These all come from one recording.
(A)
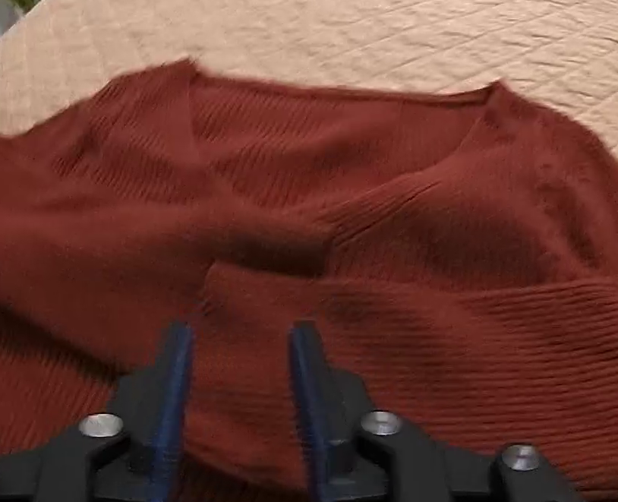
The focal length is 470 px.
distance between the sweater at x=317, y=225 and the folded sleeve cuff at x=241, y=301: 40 millimeters
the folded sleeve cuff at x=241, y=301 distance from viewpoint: 164 millimeters
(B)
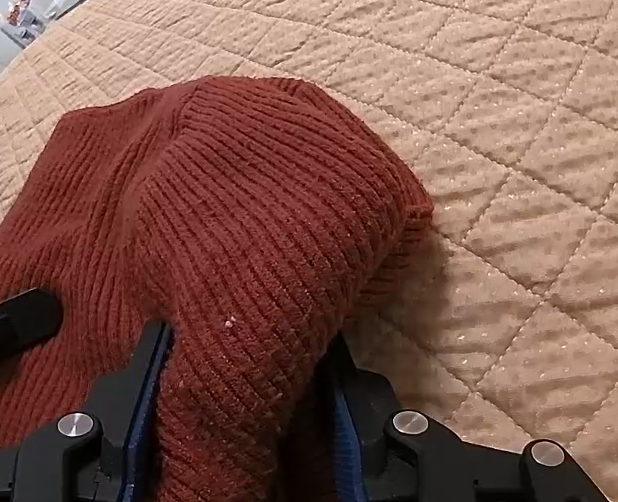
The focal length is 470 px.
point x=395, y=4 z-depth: 193 millimeters
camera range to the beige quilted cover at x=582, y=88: 134 millimeters
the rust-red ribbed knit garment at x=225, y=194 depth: 120 millimeters
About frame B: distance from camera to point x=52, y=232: 175 millimeters
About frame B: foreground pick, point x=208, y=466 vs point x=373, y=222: point x=208, y=466
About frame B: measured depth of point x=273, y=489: 95 millimeters
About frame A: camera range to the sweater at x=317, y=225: 174 millimeters
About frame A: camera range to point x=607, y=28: 281 millimeters
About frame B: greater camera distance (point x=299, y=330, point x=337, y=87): point x=337, y=87
